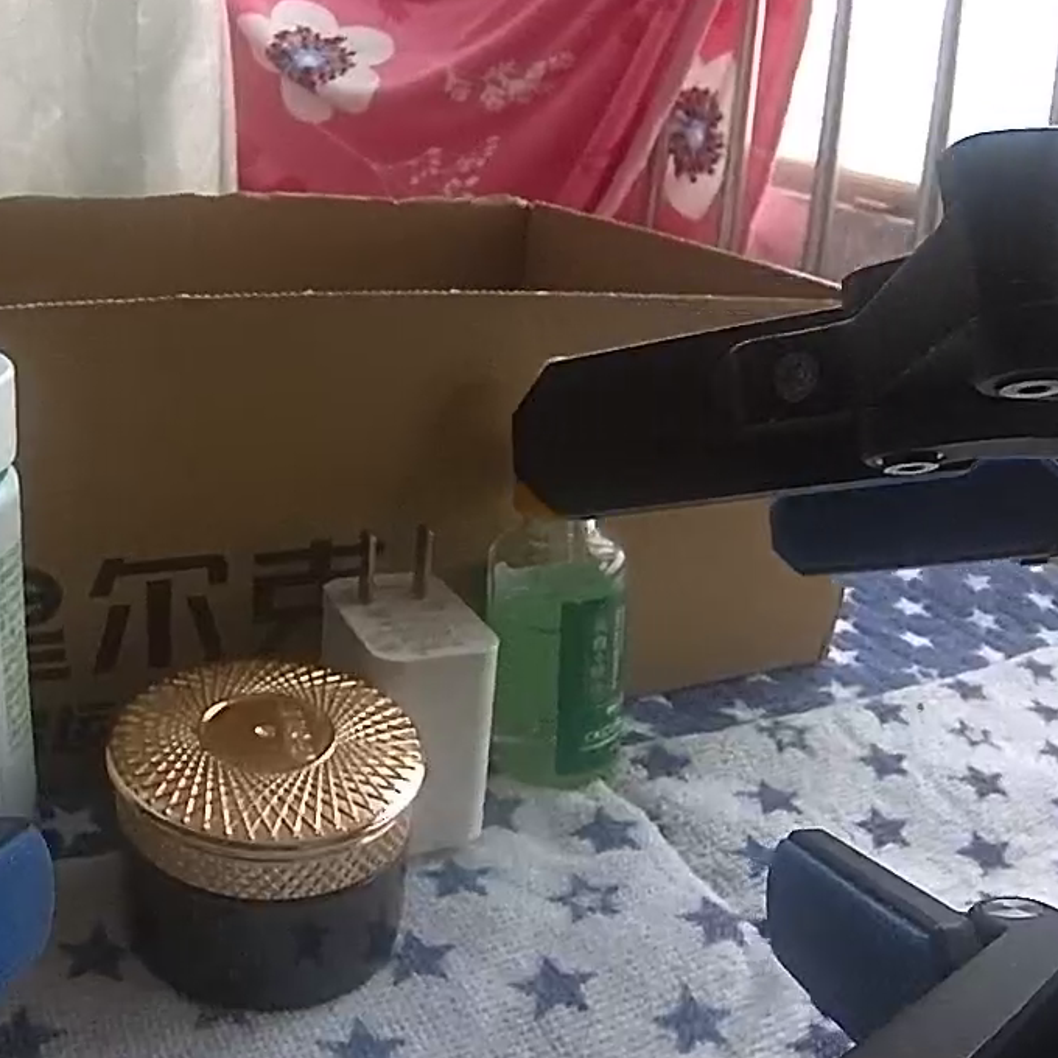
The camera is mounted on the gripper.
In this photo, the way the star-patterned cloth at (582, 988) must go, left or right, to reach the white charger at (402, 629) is left.
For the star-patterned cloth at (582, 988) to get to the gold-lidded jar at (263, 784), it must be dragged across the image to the left.
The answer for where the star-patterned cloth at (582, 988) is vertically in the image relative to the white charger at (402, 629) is down.
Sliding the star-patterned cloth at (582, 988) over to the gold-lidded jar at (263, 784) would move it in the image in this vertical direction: up.
